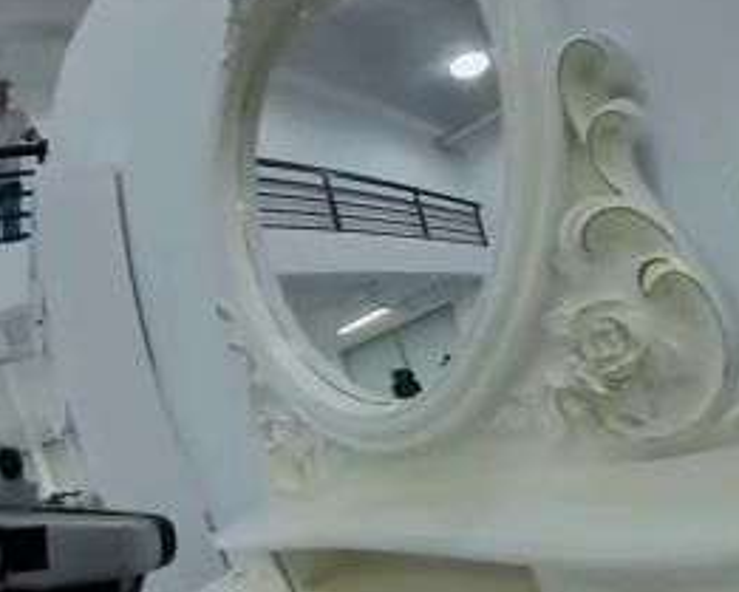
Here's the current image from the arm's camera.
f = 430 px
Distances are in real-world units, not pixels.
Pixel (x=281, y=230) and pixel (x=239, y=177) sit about 422.3 cm from each other.
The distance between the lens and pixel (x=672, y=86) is 25.7 cm.
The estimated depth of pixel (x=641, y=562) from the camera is 14.5 cm.
